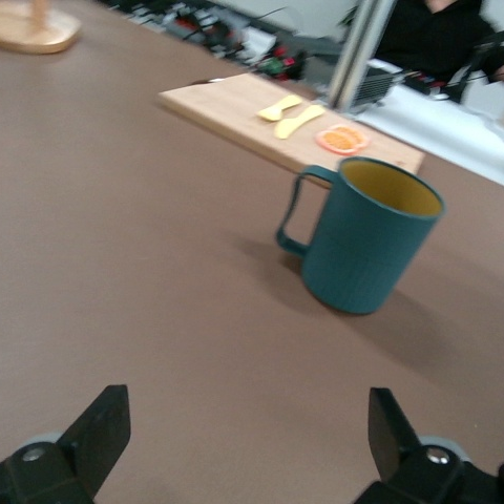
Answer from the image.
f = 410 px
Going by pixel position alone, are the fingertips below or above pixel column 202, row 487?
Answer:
Above
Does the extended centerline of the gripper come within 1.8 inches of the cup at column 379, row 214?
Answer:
Nope
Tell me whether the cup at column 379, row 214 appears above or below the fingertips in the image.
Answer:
Above
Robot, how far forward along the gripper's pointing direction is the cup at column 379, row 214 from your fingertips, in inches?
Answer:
4.2 inches
